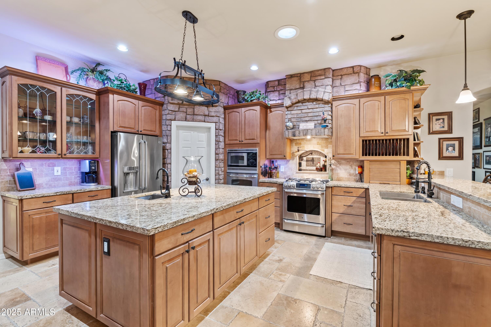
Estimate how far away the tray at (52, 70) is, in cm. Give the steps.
Edge pixels: (35, 56), (70, 81)
Physical span ≈ 60.0 cm
Span in pixels = √((70 - 35)² + (81 - 56)²) = 43 px
Focal length ≈ 230 px
Depth = focal length · physical span / span in pixels = 230 · 60.0 / 43 = 320.9 cm
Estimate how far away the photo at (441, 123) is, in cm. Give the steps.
Edge pixels: (428, 123), (452, 123)
Physical span ≈ 38.4 cm
Span in pixels = 452 - 428 = 24 px
Depth = focal length · physical span / span in pixels = 230 · 38.4 / 24 = 368.0 cm
